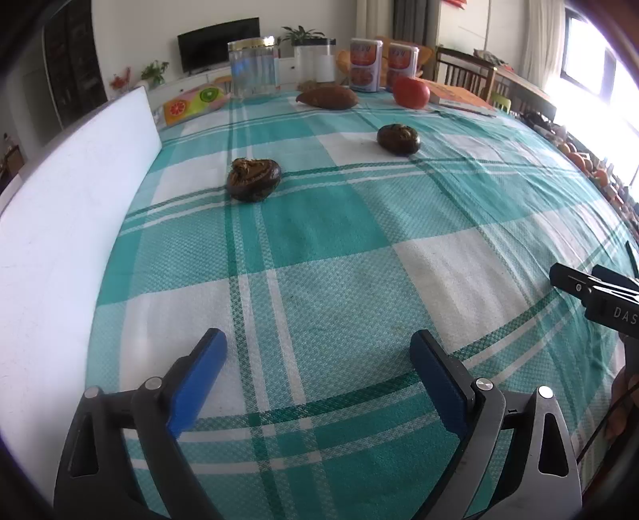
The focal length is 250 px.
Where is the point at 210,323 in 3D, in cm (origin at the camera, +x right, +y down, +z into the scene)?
(-5.6, 3.1, 11.9)

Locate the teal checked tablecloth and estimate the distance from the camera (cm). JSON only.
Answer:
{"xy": [340, 224], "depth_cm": 16.0}

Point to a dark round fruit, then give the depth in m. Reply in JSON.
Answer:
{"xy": [398, 138], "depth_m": 0.212}

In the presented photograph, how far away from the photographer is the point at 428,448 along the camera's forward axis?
0.079m

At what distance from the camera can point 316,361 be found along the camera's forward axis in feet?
0.355

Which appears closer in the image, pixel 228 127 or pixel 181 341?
pixel 181 341

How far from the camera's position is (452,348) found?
10.7 centimetres

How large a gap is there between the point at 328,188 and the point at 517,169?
28.6cm

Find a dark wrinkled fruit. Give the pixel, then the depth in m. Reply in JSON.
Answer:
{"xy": [253, 179], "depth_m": 0.162}

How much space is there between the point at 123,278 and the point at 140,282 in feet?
0.068

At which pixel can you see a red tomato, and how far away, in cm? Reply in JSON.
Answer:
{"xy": [410, 92], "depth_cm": 31.9}

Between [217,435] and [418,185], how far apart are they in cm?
22.1

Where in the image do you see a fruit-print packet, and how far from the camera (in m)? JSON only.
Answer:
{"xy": [192, 104], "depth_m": 0.314}

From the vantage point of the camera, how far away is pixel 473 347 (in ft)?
0.347

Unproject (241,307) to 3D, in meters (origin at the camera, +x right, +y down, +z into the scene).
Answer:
(-0.040, 0.022, 0.124)

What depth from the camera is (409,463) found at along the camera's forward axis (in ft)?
0.247

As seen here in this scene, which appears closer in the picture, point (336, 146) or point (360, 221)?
point (360, 221)

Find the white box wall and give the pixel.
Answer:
(72,208)

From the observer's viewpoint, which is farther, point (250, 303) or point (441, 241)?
point (441, 241)

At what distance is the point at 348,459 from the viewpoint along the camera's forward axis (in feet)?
0.262

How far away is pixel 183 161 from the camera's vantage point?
228 mm

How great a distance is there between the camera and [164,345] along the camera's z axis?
0.357ft

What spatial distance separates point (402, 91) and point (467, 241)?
0.328 meters
